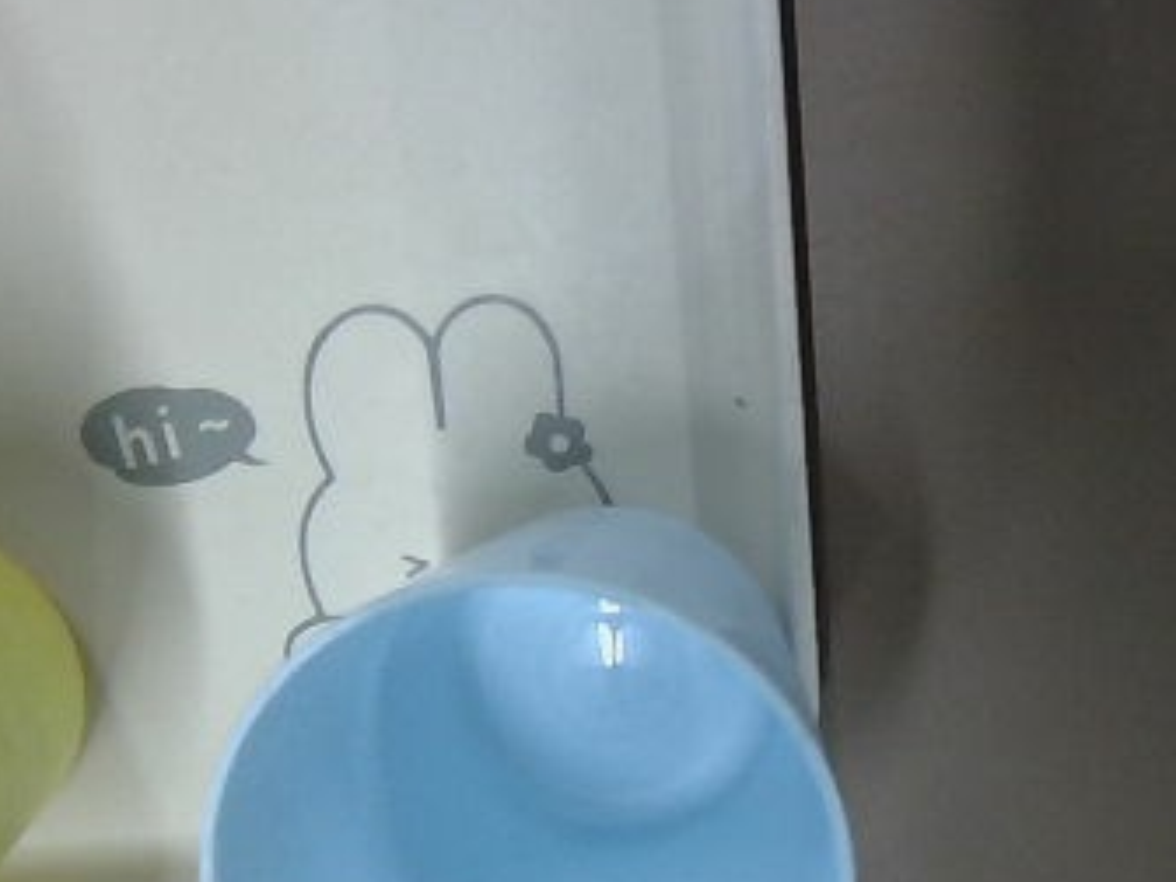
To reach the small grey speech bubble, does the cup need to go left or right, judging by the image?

left

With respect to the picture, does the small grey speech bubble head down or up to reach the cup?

down

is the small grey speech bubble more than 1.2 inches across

no

